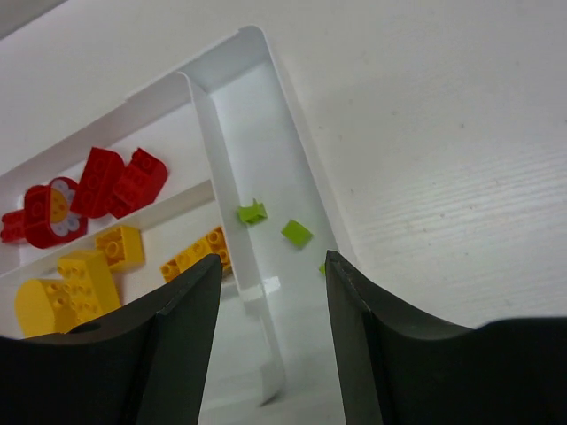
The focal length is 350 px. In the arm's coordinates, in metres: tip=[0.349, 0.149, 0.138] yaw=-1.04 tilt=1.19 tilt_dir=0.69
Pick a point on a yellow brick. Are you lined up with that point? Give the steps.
Yellow brick: pixel (120, 243)
Where the gripper would land if lowered straight down: (335, 281)
Offset right in the picture ~ -0.176 m
Offset up in the picture ~ 0.037 m
Picture right, in the arm's axes = (cos(yaw), sin(yaw)) = (cos(-1.04), sin(-1.04)) = (0.506, -0.862)
Picture up, in the arm's axes = (-sin(yaw), cos(yaw)) = (0.862, 0.506)
Move = offset right * picture right + offset up * picture up = -0.176 * (0.506, -0.862) + 0.037 * (0.862, 0.506) = (-0.057, 0.170) m
Target = tip + move = (0.349, 0.149) + (-0.057, 0.170) = (0.292, 0.319) m
Distance to move = sqrt((-0.057)**2 + 0.170**2) = 0.179 m
Lined up (within 0.02 m)? 0.179 >= 0.02, so no
